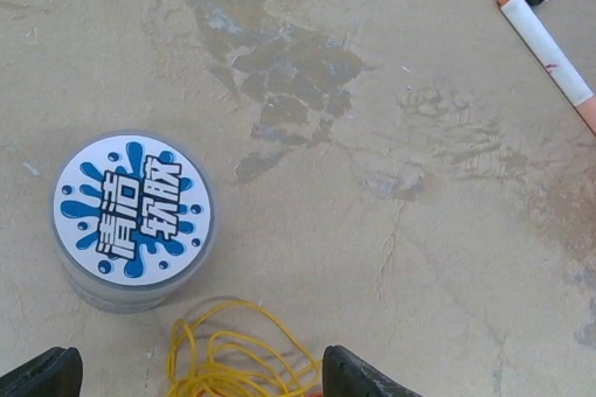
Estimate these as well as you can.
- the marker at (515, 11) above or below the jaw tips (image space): Above.
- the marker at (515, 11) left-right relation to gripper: Right.
